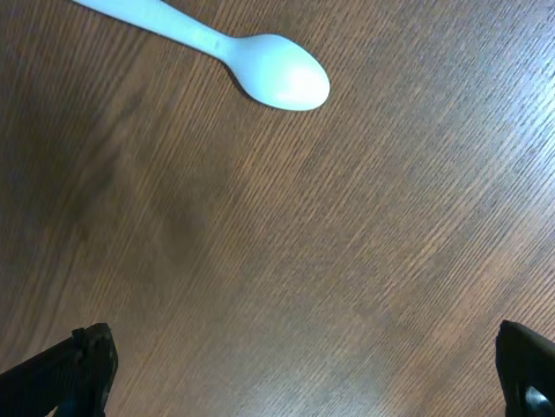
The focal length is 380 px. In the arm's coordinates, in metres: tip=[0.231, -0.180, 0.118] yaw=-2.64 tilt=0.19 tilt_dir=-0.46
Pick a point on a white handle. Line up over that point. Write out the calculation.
White handle: at (164, 23)
Where the gripper would land: (322, 208)
Gap right in the image ≈ -0.083 m
Gap up in the image ≈ 0.099 m
Image right, in the arm's axes = (cos(yaw), sin(yaw)) = (cos(-2.64), sin(-2.64)) = (-0.877, -0.481)
Image up, in the arm's axes = (-sin(yaw), cos(yaw)) = (0.481, -0.877)
Move = gap right * image right + gap up * image up = -0.083 * (-0.877, -0.481) + 0.099 * (0.481, -0.877) = (0.120, -0.047) m
Goal = tip + move = (0.231, -0.180) + (0.120, -0.047) = (0.351, -0.227) m
Distance to move = sqrt(0.120^2 + (-0.047)^2) = 0.129 m
Lined up already (within 0.02 m)? 0.129 >= 0.02, so no
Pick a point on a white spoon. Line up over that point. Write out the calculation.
White spoon: at (280, 74)
Where the gripper would land: (322, 208)
Gap right in the image ≈ -0.021 m
Gap up in the image ≈ 0.073 m
Image right, in the arm's axes = (cos(yaw), sin(yaw)) = (cos(-2.64), sin(-2.64)) = (-0.877, -0.481)
Image up, in the arm's axes = (-sin(yaw), cos(yaw)) = (0.481, -0.877)
Move = gap right * image right + gap up * image up = -0.021 * (-0.877, -0.481) + 0.073 * (0.481, -0.877) = (0.054, -0.054) m
Goal = tip + move = (0.231, -0.180) + (0.054, -0.054) = (0.285, -0.234) m
Distance to move = sqrt(0.054^2 + (-0.054)^2) = 0.076 m
Lined up already (within 0.02 m)? 0.076 >= 0.02, so no
